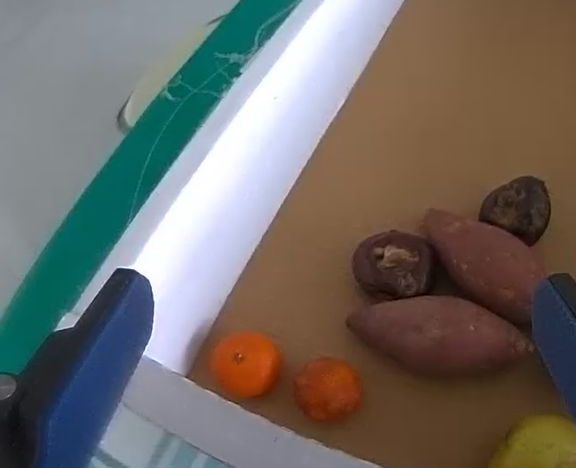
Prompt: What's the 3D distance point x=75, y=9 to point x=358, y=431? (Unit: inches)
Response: Best guess: 72.9 inches.

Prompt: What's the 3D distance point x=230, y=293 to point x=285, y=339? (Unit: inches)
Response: Best guess: 1.7 inches.

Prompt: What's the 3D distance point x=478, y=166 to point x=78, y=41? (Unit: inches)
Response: Best guess: 62.5 inches.

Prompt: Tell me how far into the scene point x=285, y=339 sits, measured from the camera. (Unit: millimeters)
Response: Approximately 288 millimeters.

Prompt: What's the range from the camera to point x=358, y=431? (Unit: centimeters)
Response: 25.4 centimeters from the camera.

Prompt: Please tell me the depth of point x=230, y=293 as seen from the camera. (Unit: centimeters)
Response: Its depth is about 30.8 centimeters.

